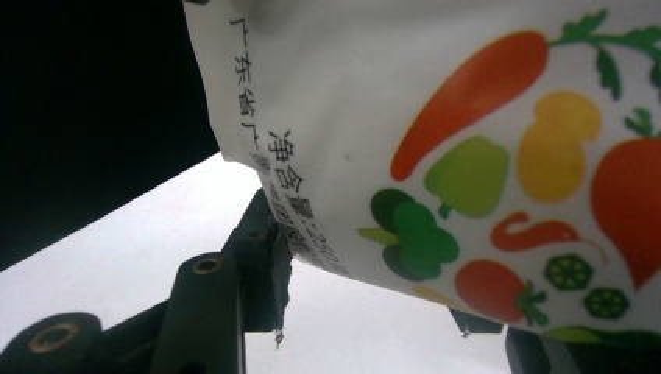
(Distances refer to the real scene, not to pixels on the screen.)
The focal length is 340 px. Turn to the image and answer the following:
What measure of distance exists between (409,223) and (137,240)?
0.338 metres

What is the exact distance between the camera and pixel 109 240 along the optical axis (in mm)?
332

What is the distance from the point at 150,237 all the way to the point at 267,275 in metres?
0.298

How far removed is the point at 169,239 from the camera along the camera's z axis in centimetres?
32.1

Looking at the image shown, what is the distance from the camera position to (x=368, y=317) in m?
0.210

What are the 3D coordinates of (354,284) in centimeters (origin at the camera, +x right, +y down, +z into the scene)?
(1.7, 6.8, 23.6)

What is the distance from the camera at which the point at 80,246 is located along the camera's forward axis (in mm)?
329

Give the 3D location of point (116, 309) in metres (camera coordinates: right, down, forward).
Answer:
(-0.156, 0.090, 0.246)

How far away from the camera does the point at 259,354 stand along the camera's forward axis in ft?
0.645

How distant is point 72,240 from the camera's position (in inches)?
13.43

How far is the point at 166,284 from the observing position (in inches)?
10.38

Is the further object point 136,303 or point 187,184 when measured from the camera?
point 187,184

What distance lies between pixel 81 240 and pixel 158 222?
7.4cm

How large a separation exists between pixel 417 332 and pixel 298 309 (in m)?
0.076

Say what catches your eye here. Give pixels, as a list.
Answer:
- pouch (468, 156)

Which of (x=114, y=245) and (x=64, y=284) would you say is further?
(x=114, y=245)

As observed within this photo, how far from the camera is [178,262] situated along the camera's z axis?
286mm

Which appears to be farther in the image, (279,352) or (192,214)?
(192,214)
